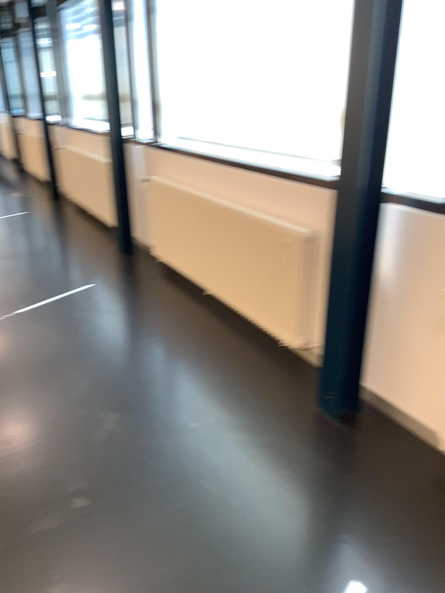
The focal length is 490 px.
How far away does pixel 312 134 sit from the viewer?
2.08 metres

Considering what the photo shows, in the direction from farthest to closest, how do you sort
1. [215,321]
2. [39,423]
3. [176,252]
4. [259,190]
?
[176,252]
[215,321]
[259,190]
[39,423]

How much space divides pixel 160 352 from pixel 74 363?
1.77 feet

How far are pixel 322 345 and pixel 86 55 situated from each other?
3749 millimetres

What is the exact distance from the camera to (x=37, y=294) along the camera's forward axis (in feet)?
13.3

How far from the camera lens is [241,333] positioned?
11.1ft

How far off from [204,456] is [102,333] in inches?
57.9

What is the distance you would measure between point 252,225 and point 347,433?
128 centimetres

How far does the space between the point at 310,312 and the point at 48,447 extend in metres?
1.40

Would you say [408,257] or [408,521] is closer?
[408,521]

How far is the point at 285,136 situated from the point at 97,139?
10.2 feet

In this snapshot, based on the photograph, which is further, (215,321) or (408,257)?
(215,321)

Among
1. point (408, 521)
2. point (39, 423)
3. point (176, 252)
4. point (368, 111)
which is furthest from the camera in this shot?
point (176, 252)

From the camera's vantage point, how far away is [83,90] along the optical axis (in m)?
4.83

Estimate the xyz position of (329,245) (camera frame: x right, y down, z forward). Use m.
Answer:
(0.49, -0.20, 2.25)

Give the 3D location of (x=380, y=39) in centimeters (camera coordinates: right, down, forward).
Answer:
(63, -100, 195)

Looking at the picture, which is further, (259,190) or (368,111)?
(259,190)

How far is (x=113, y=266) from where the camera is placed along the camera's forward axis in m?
4.68

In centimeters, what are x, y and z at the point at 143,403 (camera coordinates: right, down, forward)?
(-42, 62, 268)

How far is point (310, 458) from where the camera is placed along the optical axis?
2.26m

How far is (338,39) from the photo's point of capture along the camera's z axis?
196cm

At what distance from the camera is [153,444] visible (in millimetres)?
2355

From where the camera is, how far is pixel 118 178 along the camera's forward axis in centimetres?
475
